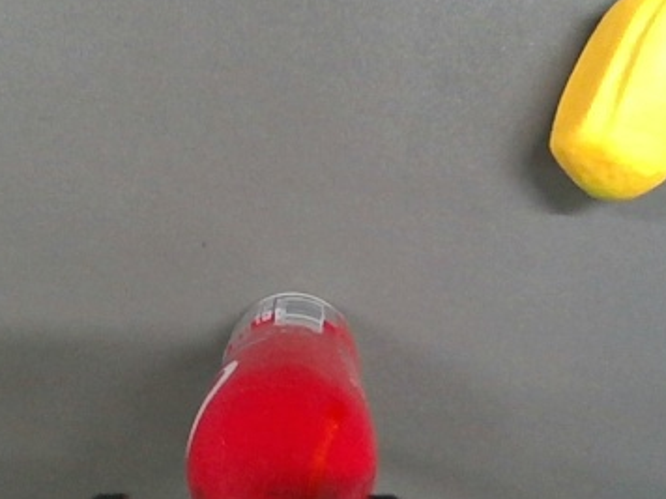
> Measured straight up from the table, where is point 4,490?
roughly 0 mm
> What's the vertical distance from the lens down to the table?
roughly 295 mm
